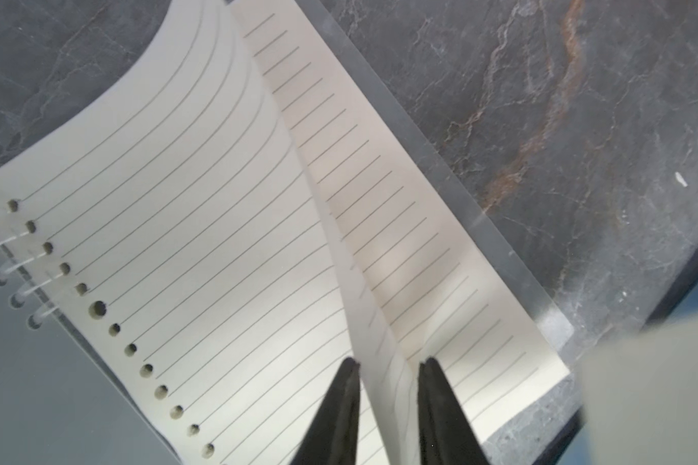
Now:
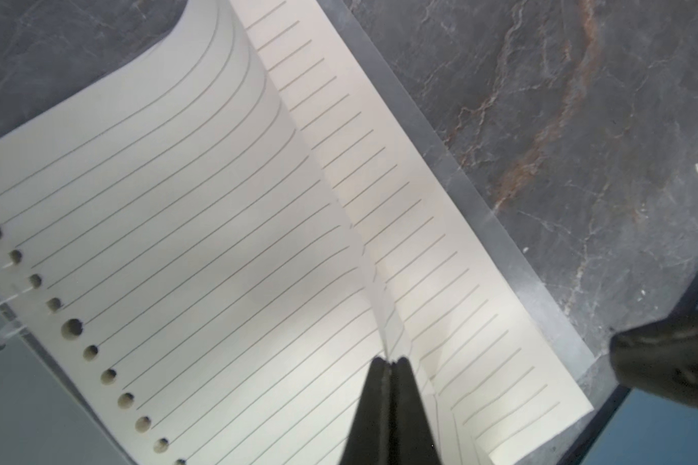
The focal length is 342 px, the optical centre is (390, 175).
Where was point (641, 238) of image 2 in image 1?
[622, 242]
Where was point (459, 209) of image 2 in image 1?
[448, 215]
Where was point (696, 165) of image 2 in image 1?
[676, 173]
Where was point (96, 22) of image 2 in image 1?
[124, 51]
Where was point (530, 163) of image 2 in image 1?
[514, 172]
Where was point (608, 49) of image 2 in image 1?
[589, 65]
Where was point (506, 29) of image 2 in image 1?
[492, 49]
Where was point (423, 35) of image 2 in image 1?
[415, 56]
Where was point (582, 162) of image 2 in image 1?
[565, 171]
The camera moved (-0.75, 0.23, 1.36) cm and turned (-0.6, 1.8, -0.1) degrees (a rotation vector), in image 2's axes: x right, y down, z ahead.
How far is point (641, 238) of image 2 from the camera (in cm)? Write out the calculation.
Same point in image 1: (622, 242)
Lens distortion: small
Without the rotation = (622, 242) rotated by (0.6, -1.8, 0.1) degrees = (606, 237)
Disparity in x = 606 - 641 = -35 px
Pixels from centre = 606 - 390 = 216 px
Depth = (focal length · move right - pixels from centre · move ahead) / disparity = (342 · (-0.75) - 216 · 1.36) / (-35) = (-256.5 - 293.76) / (-35) = -550.26 / (-35) = 15.7 cm
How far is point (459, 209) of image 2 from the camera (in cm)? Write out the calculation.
Same point in image 1: (448, 215)
Lens distortion: small
Without the rotation = (448, 215) rotated by (0.6, -1.8, 0.1) degrees = (437, 211)
Disparity in x = 437 - 459 = -22 px
Pixels from centre = 437 - 390 = 47 px
Depth = (focal length · move right - pixels from centre · move ahead) / disparity = (342 · (-0.75) - 47 · 1.36) / (-22) = (-256.5 - 63.92) / (-22) = -320.42 / (-22) = 14.6 cm
